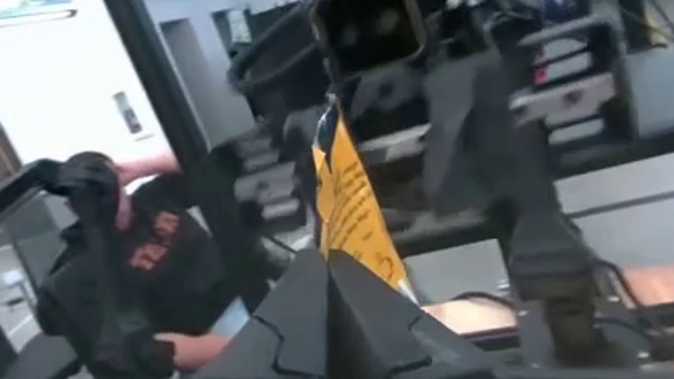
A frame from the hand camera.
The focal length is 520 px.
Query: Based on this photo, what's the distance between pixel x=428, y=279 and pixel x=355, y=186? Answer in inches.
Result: 33.4 in
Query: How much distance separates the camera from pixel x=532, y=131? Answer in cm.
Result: 23.4 cm
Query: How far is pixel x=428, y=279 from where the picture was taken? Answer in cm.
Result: 93.6 cm
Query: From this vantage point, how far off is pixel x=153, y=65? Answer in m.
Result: 0.578 m
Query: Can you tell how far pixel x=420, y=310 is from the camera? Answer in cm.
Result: 7.9 cm
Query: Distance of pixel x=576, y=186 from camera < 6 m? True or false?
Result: true
